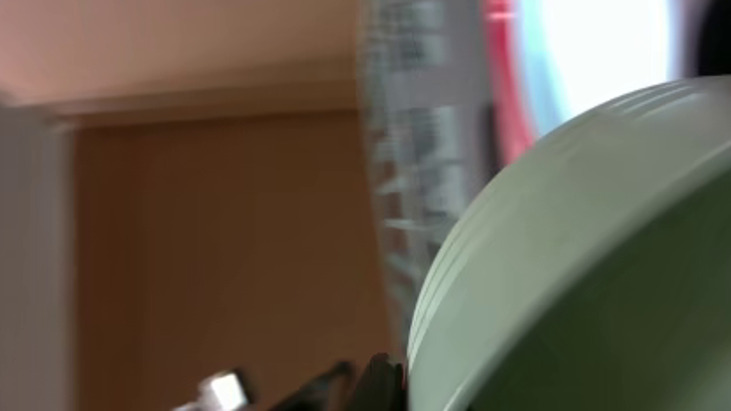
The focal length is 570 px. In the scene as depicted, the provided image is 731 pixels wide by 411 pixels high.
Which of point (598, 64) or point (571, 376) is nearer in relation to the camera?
point (571, 376)

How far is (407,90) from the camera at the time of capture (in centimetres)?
48.8

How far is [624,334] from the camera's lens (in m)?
0.124

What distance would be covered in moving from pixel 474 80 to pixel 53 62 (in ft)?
2.688

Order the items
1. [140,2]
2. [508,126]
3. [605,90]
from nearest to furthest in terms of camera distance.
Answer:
1. [605,90]
2. [508,126]
3. [140,2]

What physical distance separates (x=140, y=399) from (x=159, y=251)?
28.7 cm

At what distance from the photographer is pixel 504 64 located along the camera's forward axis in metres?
0.441

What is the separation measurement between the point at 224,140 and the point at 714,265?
3.829 feet

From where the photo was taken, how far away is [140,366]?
117.5 cm

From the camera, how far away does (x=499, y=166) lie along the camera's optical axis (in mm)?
484

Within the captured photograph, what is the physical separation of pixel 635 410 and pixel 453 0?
1.374 feet

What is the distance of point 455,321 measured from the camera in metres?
0.076

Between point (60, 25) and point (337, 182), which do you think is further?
point (337, 182)

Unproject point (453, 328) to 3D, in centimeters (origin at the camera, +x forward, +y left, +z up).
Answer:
(7.6, -1.2, -1.6)

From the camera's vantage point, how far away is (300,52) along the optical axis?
3.297 ft

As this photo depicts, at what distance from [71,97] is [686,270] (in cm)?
124.4

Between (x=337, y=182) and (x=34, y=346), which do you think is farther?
(x=34, y=346)

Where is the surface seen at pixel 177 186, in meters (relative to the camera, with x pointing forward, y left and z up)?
(1.210, 0.386, 0.042)

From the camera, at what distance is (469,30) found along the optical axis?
1.582 ft

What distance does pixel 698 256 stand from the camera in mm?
119

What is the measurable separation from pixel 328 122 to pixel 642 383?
1114 mm

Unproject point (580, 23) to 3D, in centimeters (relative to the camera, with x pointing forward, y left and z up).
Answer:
(31.7, -12.5, 10.5)

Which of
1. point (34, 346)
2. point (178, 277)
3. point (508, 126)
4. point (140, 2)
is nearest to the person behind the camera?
point (508, 126)
